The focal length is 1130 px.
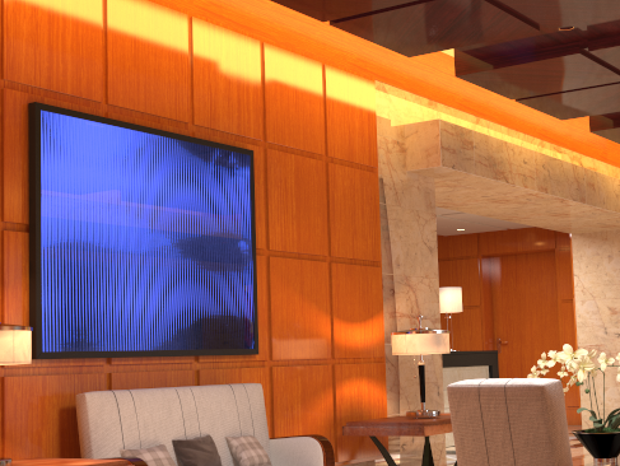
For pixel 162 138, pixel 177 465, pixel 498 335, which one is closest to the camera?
pixel 177 465

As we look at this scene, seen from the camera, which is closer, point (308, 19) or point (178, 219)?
point (178, 219)

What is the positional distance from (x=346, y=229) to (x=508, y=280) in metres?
9.31

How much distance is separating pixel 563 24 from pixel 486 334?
35.0 feet

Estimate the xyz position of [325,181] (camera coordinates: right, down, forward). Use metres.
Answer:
(0.12, -0.41, 8.91)

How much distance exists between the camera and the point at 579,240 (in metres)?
15.5

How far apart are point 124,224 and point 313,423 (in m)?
2.42

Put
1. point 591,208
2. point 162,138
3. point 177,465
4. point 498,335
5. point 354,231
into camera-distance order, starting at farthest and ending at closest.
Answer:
point 498,335 > point 591,208 > point 354,231 > point 162,138 > point 177,465

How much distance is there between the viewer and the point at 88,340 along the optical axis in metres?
6.64

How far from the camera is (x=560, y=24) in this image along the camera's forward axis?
7606 millimetres

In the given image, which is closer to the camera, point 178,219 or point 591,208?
point 178,219

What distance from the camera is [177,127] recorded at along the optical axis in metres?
7.53

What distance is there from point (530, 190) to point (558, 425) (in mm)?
7445

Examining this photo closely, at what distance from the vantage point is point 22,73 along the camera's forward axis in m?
6.49

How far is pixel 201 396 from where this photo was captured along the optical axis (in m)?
7.08

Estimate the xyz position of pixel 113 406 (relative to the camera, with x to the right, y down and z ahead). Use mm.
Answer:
(-1112, 989, 6460)

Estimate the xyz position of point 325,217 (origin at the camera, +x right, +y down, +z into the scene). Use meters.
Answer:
(0.12, -0.12, 8.87)

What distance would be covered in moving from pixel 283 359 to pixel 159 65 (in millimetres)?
2310

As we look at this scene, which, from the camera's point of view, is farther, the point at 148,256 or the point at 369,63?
the point at 369,63

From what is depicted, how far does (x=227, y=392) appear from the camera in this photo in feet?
23.9

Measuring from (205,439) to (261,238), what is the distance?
5.83 feet

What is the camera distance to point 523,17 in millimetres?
7514

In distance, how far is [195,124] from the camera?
7684mm
